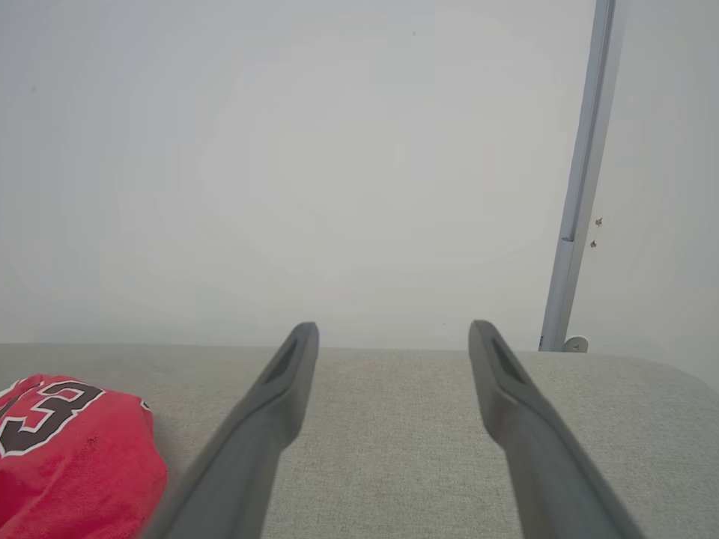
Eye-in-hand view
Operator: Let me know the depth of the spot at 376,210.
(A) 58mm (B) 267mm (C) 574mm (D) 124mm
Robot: C
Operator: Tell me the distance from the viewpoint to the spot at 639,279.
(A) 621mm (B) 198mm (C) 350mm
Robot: A
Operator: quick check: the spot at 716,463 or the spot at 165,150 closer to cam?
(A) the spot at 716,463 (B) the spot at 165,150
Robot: A
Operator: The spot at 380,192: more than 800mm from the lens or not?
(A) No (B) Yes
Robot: A
